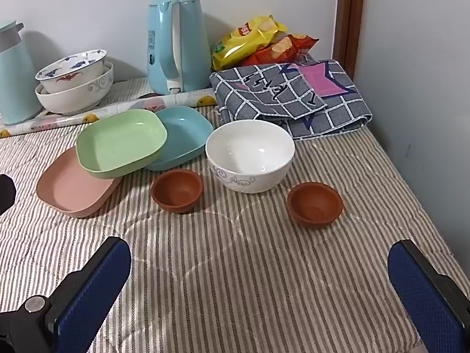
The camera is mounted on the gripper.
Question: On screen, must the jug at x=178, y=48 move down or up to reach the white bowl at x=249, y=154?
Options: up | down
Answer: down

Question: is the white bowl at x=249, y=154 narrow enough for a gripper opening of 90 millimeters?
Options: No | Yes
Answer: No

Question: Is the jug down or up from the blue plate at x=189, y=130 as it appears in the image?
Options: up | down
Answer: up

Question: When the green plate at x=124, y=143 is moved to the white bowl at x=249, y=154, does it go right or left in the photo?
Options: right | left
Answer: right

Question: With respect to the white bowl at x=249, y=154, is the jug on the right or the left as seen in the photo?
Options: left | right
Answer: left

